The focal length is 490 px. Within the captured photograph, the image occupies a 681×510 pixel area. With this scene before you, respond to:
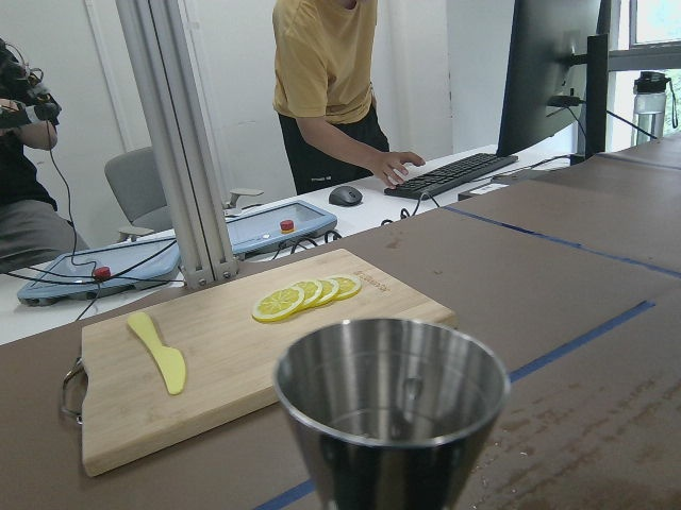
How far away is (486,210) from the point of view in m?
0.790

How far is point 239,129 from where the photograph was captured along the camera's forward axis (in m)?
2.560

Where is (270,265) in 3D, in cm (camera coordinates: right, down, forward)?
(-9.7, 1.0, 68.3)

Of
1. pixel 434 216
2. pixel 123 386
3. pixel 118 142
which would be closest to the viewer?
pixel 123 386

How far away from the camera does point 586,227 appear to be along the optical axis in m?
0.670

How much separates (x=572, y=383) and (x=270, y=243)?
0.730m

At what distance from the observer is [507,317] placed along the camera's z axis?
0.486 metres

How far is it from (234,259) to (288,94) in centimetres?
92.9

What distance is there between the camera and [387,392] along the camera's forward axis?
13.5 cm

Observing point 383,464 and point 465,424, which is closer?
point 383,464

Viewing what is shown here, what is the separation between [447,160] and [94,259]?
107.8cm

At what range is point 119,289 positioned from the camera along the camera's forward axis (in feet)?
3.058

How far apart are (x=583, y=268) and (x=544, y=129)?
62.1 centimetres

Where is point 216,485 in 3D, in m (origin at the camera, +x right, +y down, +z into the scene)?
(-0.084, 0.154, 0.334)

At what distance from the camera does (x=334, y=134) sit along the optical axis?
1429mm

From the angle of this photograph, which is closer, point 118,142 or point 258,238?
point 258,238

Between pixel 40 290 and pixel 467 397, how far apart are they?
101.5 cm

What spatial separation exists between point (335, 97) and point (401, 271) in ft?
3.640

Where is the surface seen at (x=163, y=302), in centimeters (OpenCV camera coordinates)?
(-21.6, 5.4, 60.1)

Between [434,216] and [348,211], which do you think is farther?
[348,211]

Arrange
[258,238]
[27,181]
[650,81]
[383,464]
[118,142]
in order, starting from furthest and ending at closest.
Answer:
[118,142]
[27,181]
[650,81]
[258,238]
[383,464]

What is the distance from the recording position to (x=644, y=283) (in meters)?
0.512

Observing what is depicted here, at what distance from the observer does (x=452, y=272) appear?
59.4cm
